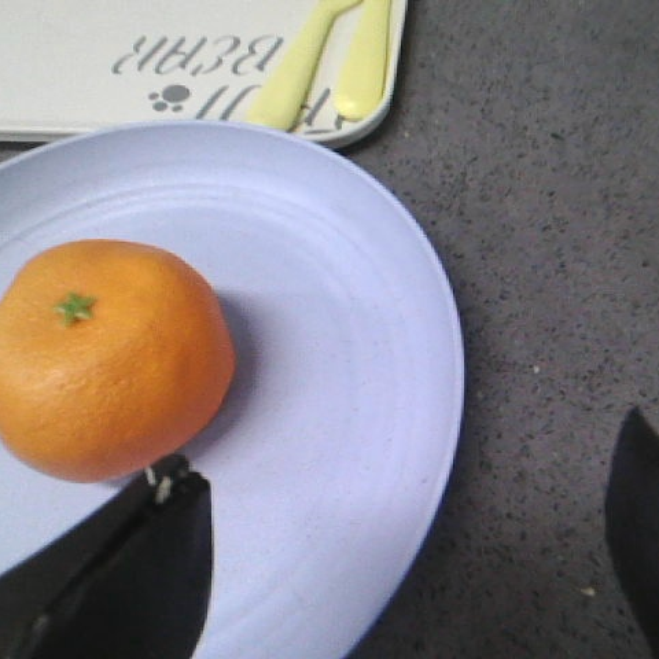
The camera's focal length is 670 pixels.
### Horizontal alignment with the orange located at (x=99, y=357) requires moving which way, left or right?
I'd say left.

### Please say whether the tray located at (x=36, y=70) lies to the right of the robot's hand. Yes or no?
no

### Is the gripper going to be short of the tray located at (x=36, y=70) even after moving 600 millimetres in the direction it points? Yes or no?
no

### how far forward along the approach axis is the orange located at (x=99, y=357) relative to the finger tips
About 6.6 centimetres, forward only.

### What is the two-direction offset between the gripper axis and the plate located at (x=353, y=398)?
Move 1.6 centimetres left and 3.7 centimetres down.

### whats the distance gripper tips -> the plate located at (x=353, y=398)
11.5 centimetres.

